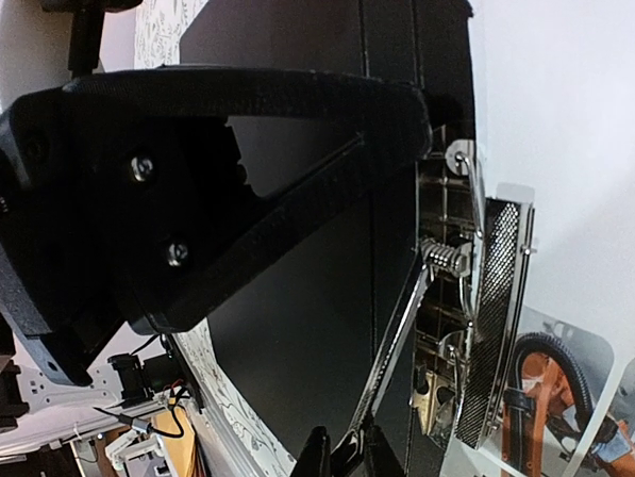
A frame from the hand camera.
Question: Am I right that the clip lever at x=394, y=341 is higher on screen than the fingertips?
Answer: Yes.

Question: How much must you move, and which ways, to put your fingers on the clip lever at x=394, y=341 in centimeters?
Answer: It needs 1.3 cm to the right, 2.5 cm up and 1.5 cm forward.

